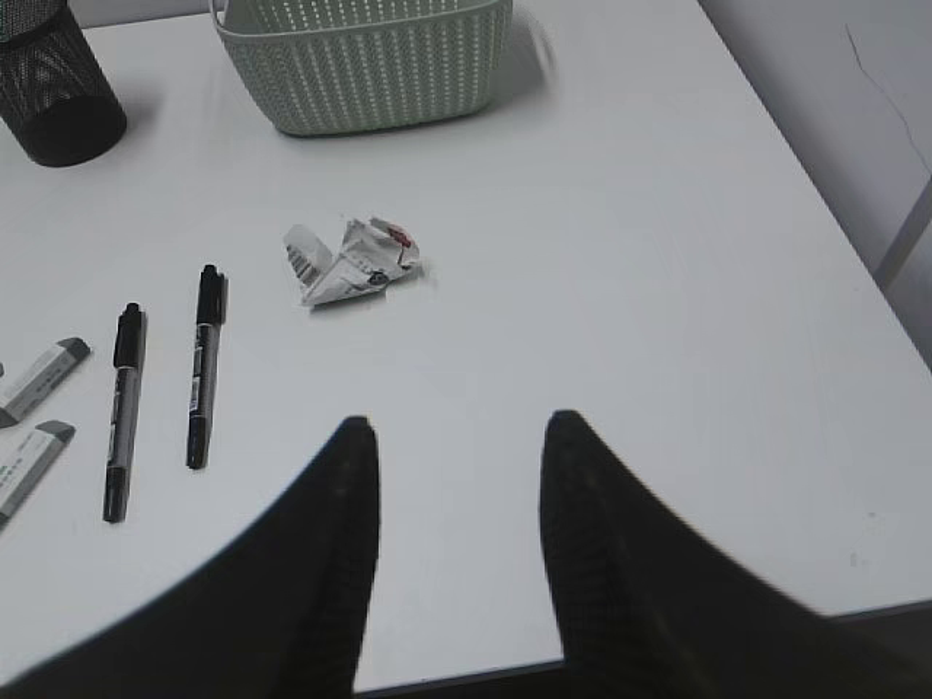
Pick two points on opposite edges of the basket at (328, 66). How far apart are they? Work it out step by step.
Physical size ≈ 17.7 cm
Opposite edges: (236, 67), (497, 67)
Size in pixels = 497 − 236 = 261 px
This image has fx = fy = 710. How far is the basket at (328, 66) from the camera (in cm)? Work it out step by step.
Depth = focal length × physical size / size in pixels = 710 × 17.7 / 261 = 48.1 cm
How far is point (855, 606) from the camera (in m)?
0.32
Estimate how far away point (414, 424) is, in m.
0.38
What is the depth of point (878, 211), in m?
0.44
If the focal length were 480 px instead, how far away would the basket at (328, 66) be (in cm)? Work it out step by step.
Depth = focal length × physical size / size in pixels = 480 × 17.7 / 261 = 32.6 cm
